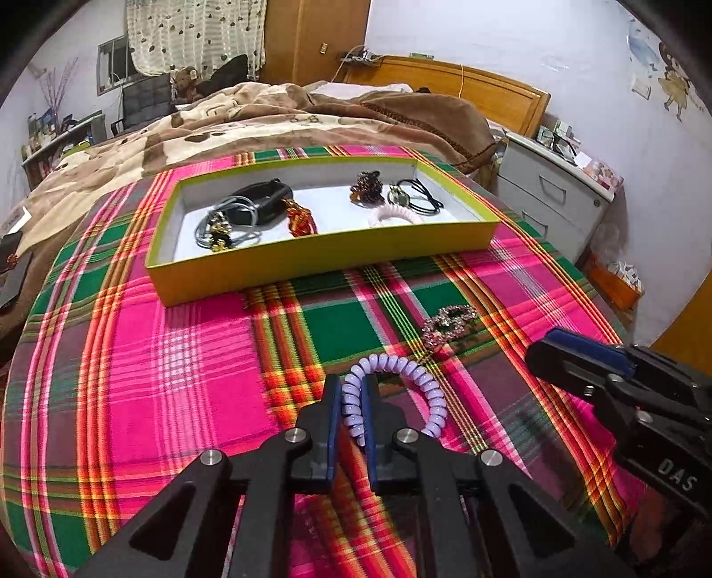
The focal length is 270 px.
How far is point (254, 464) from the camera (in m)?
0.07
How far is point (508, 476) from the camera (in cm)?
5.6
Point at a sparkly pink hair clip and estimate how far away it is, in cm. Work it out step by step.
Pixel: (447, 324)
Edge pixels: (433, 315), (451, 342)
Size in the image = √((451 − 433)² + (342 − 315)²) = 32 px
Real size ≈ 2.0 cm
Distance = focal length × real size ÷ size in the image = 270 × 2.0 ÷ 32 = 16.9 cm
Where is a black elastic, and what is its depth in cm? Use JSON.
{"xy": [418, 200], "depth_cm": 28.3}
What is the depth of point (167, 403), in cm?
11.2
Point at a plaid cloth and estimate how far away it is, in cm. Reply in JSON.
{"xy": [178, 355], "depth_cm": 13.1}
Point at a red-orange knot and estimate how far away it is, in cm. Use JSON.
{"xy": [300, 220], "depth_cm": 20.4}
